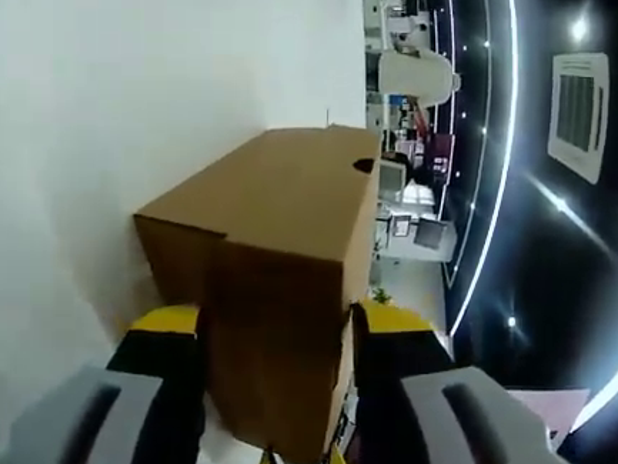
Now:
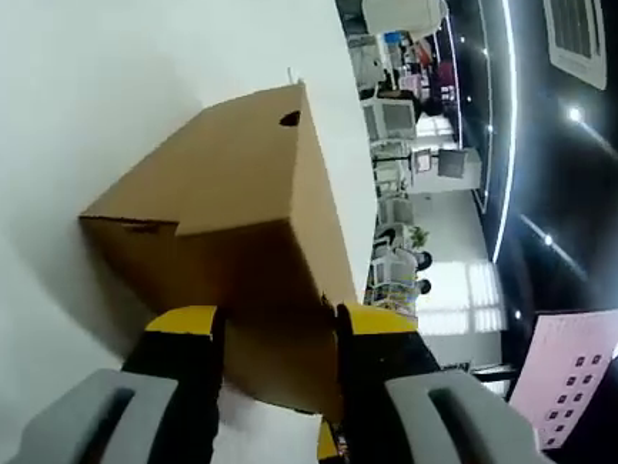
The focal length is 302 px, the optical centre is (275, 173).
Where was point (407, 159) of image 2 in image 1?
[386, 221]
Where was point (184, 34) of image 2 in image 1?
[265, 47]
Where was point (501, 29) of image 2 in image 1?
[505, 111]
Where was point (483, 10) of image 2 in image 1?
[491, 89]
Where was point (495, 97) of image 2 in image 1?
[484, 176]
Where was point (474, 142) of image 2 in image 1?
[454, 216]
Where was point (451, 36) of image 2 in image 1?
[453, 109]
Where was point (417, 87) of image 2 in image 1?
[411, 153]
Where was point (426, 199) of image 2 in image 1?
[394, 263]
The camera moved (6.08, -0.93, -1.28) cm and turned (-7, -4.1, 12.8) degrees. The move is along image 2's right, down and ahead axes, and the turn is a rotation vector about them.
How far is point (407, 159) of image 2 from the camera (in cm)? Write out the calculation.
Same point in image 1: (386, 221)
Lens distortion: too large to triangulate
Depth: about 359.5 cm
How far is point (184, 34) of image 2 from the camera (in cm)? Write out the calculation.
Same point in image 1: (265, 47)
Lens distortion: too large to triangulate
Depth: about 23.3 cm
